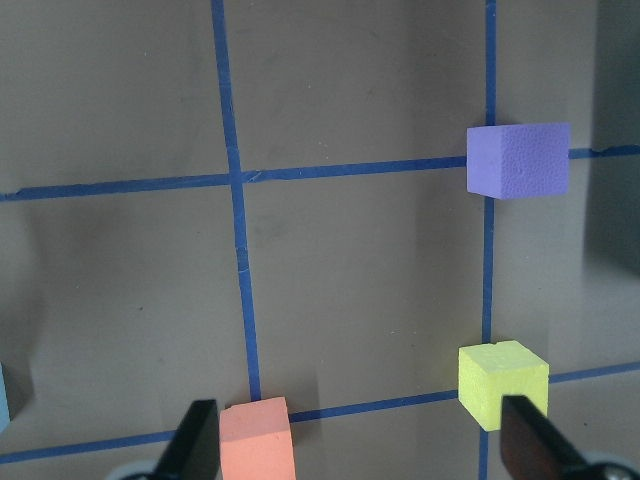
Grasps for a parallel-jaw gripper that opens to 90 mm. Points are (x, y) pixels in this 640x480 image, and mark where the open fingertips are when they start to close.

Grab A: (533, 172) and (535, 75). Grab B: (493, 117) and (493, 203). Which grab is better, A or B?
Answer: B

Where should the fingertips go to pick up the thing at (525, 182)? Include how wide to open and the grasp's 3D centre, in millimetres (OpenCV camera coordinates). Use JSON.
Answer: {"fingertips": [[508, 113], [526, 204]], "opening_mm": 81, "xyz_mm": [169, -70, 403]}

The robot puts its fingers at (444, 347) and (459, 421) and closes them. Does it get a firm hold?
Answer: No

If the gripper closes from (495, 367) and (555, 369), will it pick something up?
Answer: No

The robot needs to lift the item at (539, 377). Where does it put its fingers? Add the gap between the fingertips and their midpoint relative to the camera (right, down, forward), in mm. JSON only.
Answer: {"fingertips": [[499, 395], [502, 334]], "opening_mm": 64, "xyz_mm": [172, 120, 447]}

